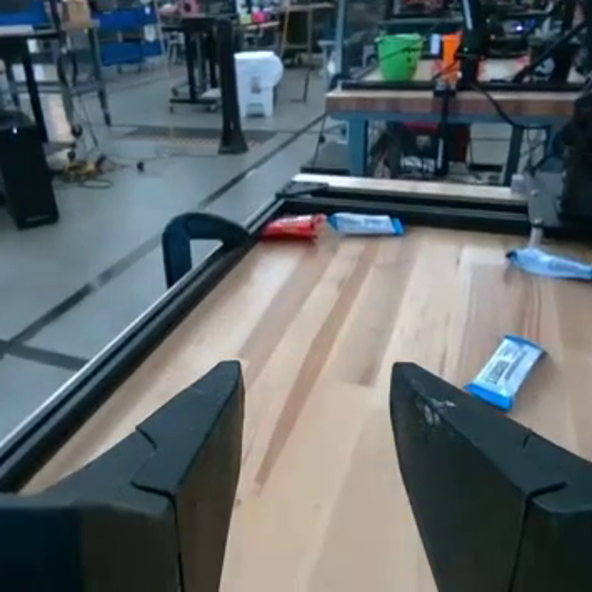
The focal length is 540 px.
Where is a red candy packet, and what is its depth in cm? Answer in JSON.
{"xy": [290, 227], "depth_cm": 65.0}
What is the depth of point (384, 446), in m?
0.348
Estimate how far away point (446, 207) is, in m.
0.681
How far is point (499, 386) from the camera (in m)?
0.381
